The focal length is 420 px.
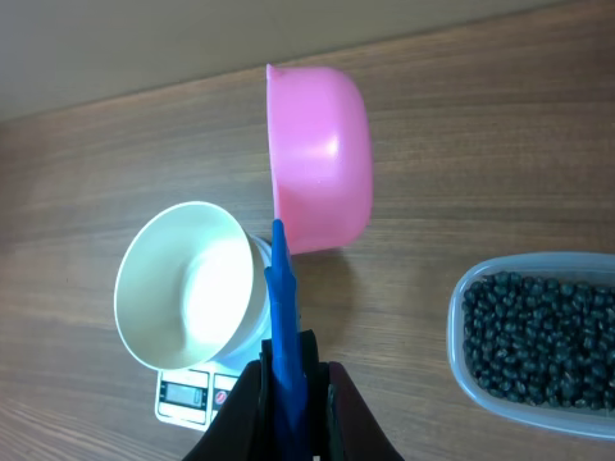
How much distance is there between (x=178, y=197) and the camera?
577mm

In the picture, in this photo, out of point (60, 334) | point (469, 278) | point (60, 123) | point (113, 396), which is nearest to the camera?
point (469, 278)

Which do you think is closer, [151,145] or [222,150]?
[222,150]

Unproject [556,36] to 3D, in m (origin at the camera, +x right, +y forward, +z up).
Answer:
(0.258, 0.432, 0.202)

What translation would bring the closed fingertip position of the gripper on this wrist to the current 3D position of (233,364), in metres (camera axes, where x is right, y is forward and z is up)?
(-0.076, 0.346, -0.108)

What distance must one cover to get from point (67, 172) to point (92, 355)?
1.080ft

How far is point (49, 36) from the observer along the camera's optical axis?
1.879 ft

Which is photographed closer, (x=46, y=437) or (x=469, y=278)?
(x=469, y=278)

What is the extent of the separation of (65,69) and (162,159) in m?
0.228

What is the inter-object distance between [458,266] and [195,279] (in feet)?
0.933

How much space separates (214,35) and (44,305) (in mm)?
475

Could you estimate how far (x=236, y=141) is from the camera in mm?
565

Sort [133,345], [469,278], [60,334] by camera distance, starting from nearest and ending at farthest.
[469,278], [133,345], [60,334]

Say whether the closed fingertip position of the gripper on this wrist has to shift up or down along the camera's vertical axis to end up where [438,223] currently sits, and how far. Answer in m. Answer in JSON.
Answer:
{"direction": "up", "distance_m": 0.042}

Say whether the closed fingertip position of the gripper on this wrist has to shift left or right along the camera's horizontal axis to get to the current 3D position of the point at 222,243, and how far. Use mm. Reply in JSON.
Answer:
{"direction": "left", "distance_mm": 93}

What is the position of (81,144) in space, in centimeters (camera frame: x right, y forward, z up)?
(-39.1, 70.6, 15.0)

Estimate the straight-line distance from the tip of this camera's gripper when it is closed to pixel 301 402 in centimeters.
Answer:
1.6

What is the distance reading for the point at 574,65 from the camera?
416mm

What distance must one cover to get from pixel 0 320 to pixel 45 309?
10.8cm

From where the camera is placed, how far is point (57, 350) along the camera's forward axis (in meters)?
0.585

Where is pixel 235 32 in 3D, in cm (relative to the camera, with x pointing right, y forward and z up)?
(-9.4, 53.3, 25.7)

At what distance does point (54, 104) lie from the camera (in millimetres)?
750

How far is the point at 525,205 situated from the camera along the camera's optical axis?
0.396 metres

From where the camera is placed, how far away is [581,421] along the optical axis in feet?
0.910

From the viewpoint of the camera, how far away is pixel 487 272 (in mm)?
324

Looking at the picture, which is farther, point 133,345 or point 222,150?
point 222,150

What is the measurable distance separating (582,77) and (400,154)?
18.7 centimetres
